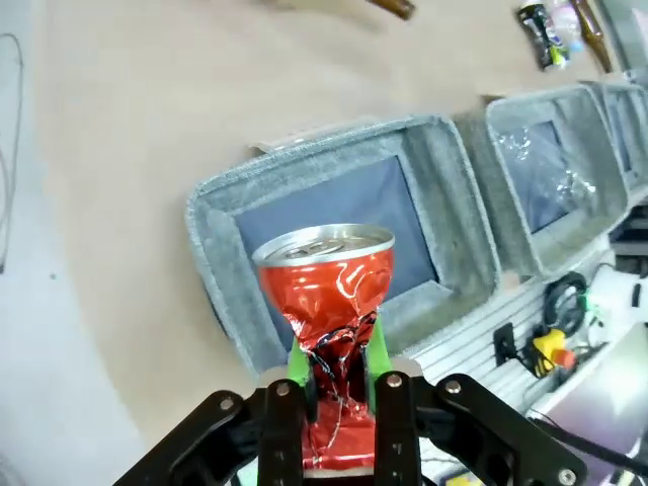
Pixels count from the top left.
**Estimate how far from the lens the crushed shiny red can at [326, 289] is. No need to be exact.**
around 5 in

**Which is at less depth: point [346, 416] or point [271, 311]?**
point [346, 416]

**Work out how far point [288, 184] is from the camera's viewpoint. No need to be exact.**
around 15 in

